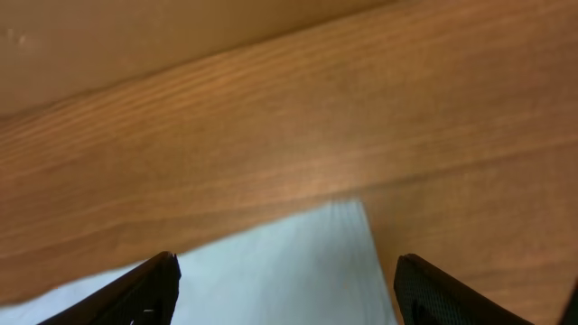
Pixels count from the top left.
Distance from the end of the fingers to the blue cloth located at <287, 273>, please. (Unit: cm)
16.6
